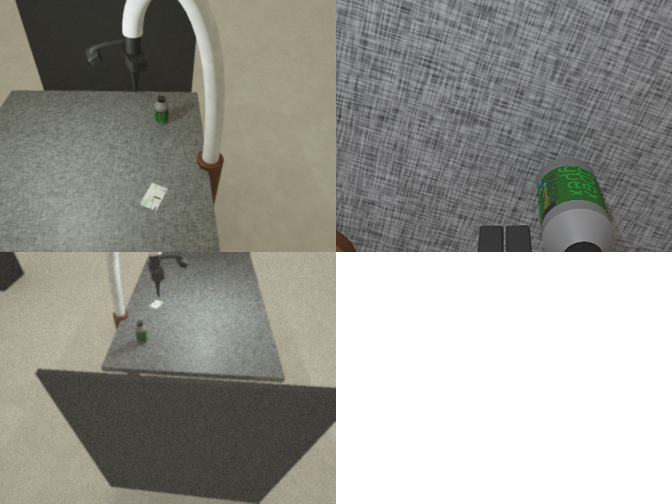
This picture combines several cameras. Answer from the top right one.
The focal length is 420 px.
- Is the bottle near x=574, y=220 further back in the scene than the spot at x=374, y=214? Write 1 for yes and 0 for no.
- 0
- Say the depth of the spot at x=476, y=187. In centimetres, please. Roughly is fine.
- 40 cm
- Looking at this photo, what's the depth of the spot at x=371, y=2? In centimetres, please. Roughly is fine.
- 33 cm
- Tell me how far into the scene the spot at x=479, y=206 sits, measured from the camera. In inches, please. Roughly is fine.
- 16 in
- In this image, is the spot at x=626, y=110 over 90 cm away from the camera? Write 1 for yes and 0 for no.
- 0
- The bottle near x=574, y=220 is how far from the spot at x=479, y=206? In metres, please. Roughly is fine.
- 0.13 m
